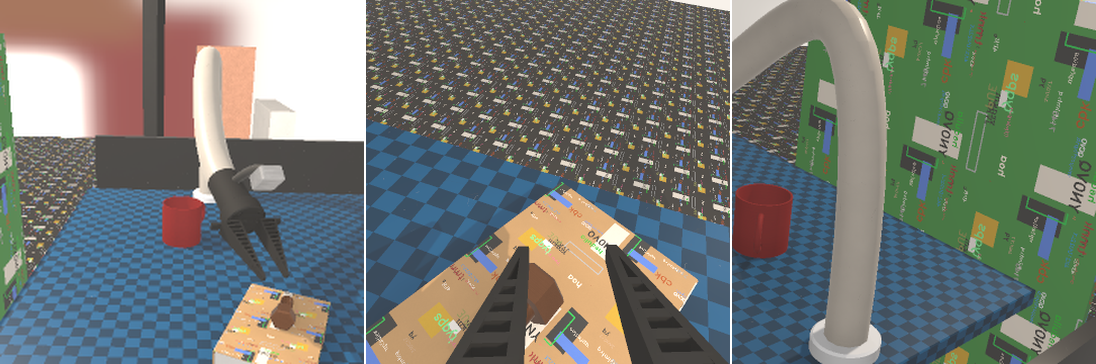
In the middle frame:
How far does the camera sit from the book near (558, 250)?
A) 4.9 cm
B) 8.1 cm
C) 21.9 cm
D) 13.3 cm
C
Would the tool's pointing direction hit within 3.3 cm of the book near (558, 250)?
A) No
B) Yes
A
